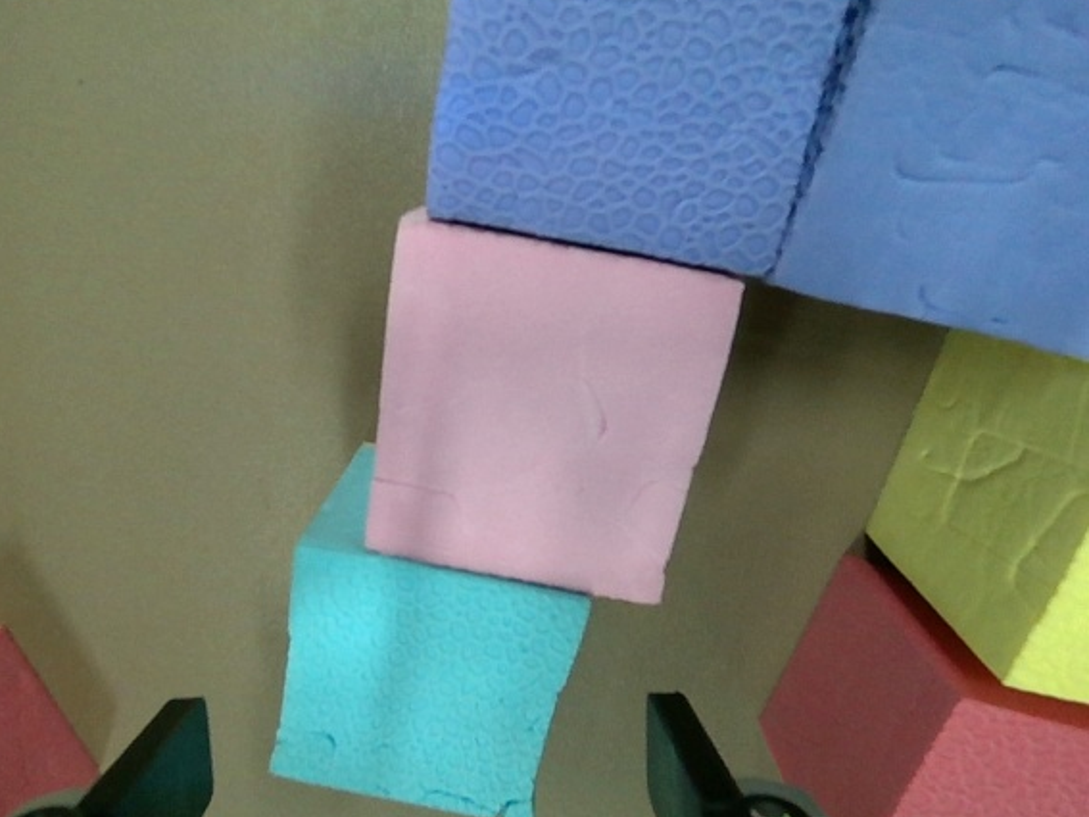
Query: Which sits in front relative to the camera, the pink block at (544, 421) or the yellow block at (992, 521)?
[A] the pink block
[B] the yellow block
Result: [A] the pink block
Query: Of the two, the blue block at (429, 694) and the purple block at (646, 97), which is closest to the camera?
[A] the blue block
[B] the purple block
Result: [B] the purple block
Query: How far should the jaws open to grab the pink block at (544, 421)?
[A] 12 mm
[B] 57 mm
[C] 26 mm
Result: [B] 57 mm
